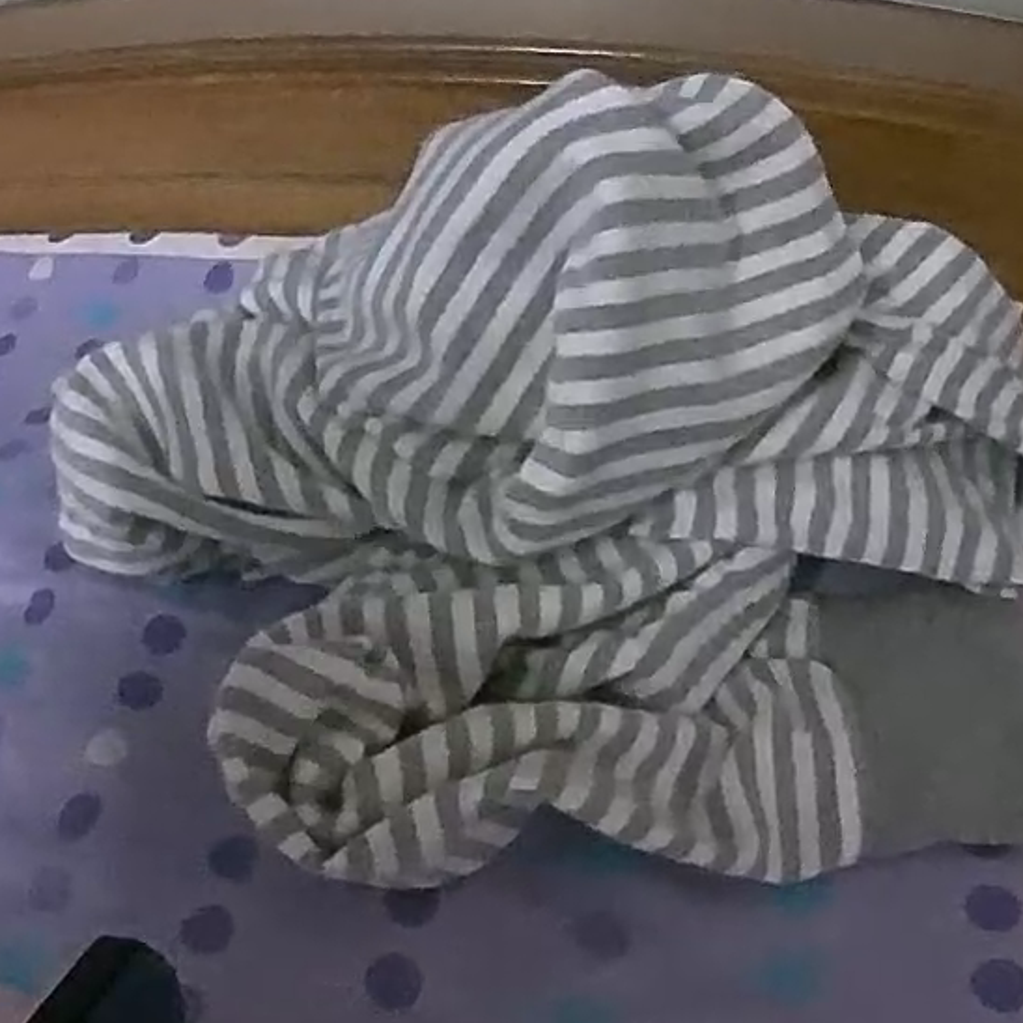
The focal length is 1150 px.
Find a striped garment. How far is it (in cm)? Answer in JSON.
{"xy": [555, 407], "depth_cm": 22.5}
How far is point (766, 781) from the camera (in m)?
0.242
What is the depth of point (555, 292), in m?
0.229
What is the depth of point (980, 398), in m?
0.278
